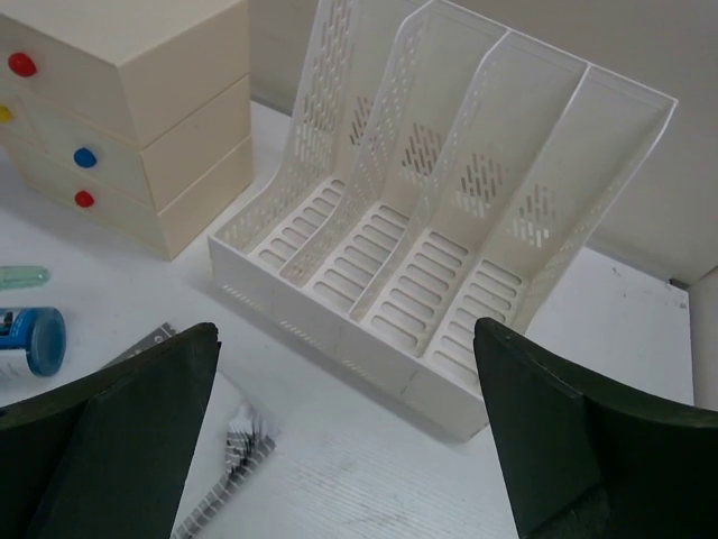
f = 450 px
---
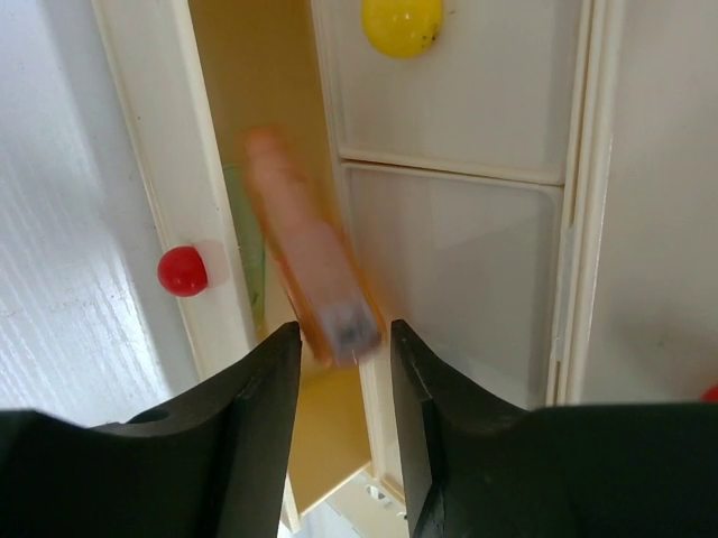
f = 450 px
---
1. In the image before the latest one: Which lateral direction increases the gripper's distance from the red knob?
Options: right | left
right
